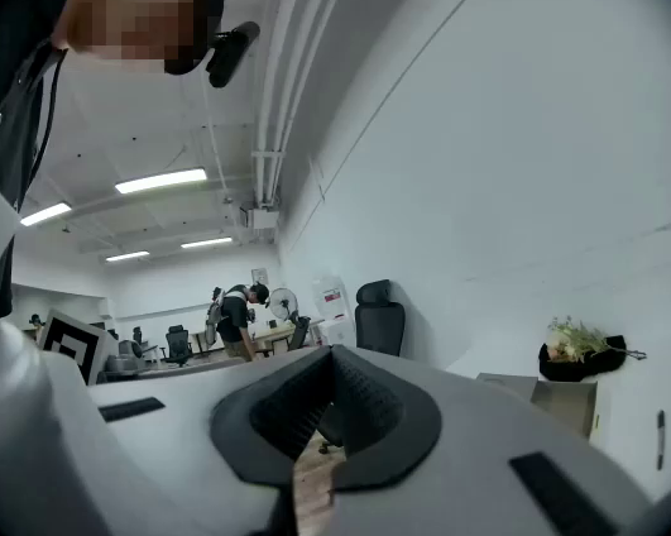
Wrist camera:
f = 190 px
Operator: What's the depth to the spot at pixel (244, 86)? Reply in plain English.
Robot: Looking through the camera, the spot at pixel (244, 86) is about 1.59 m away.
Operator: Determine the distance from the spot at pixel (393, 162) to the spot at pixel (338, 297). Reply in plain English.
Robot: The distance separating the spot at pixel (393, 162) and the spot at pixel (338, 297) is roughly 1.33 m.
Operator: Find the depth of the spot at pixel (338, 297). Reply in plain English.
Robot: The spot at pixel (338, 297) lies at roughly 1.91 m from the camera.
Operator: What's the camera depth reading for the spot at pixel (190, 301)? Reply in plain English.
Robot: The camera's distance to the spot at pixel (190, 301) comes out to 4.47 m.
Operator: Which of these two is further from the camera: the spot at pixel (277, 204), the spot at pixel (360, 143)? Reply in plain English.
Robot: Of the spot at pixel (277, 204) and the spot at pixel (360, 143), the one farther from the camera is the spot at pixel (277, 204).
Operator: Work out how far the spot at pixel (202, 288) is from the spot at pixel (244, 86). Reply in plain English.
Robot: The distance from the spot at pixel (202, 288) to the spot at pixel (244, 86) is 4.85 m.
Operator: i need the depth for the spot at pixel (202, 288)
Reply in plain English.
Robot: The picture puts the spot at pixel (202, 288) at a depth of 4.64 m.
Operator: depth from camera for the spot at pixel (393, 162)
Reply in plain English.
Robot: Seen from the camera, the spot at pixel (393, 162) lies at a depth of 0.99 m.
